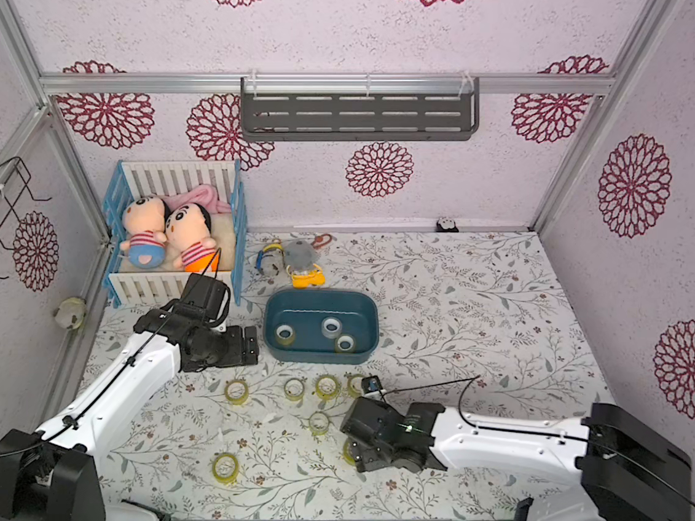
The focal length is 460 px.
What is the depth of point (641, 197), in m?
0.917
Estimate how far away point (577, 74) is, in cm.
96.5
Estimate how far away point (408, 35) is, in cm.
89.8
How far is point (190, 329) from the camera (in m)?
0.600
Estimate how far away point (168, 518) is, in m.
0.681
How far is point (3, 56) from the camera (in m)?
0.875
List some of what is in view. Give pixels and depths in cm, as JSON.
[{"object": "pink blanket", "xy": [207, 195], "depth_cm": 112.6}, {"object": "blue plush doll", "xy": [145, 218], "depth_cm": 107.4}, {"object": "large yellow tape roll", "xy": [236, 392], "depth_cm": 94.7}, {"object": "grey plush toy blue straps", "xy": [270, 259], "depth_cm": 111.2}]
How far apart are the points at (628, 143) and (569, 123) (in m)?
0.144
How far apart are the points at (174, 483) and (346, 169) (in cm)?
79.8
